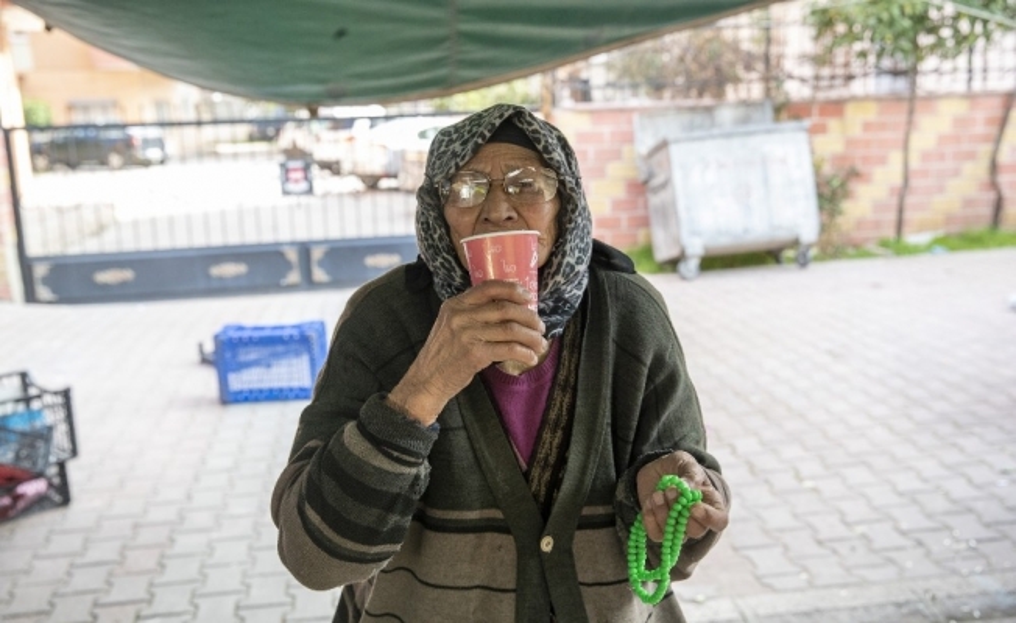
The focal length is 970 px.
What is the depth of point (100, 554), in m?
4.301
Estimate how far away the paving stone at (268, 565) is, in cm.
418.4
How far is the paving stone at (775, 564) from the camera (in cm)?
402.5
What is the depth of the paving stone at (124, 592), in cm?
395.7
